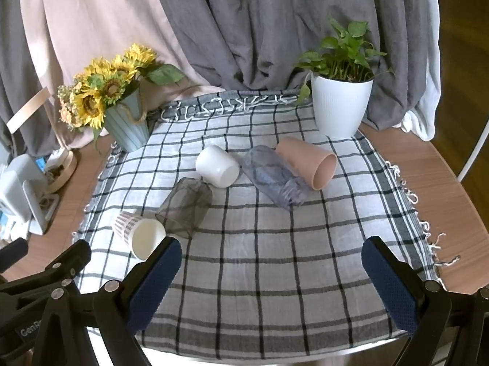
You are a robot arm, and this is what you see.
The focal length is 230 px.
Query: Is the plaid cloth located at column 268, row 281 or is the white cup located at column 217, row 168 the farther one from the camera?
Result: The white cup
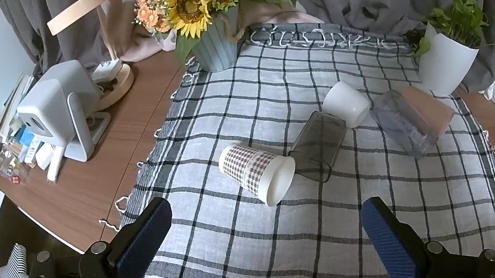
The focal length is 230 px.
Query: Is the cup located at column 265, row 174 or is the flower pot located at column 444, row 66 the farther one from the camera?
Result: The flower pot
